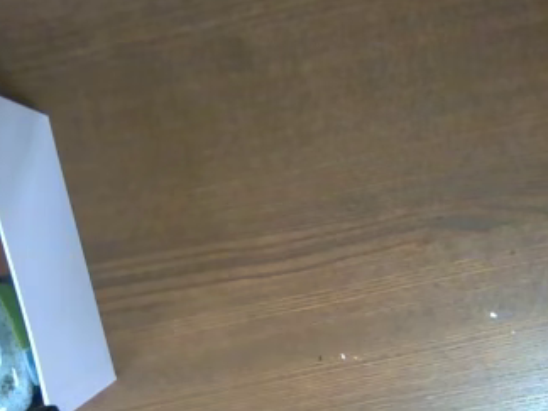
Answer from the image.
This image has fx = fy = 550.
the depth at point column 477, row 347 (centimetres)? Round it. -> 37 cm
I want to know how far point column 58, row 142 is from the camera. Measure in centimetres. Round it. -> 40 cm
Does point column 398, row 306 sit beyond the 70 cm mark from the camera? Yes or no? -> no
